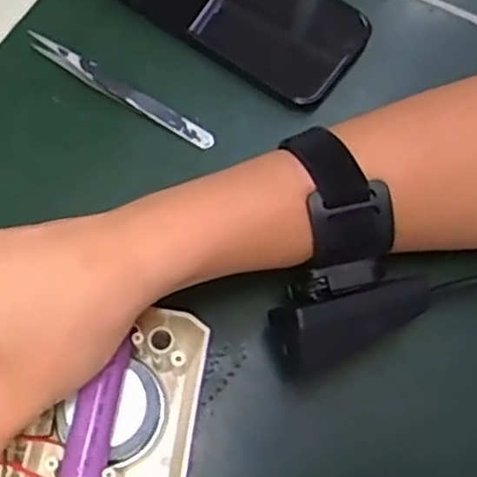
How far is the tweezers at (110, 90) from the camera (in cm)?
40.1
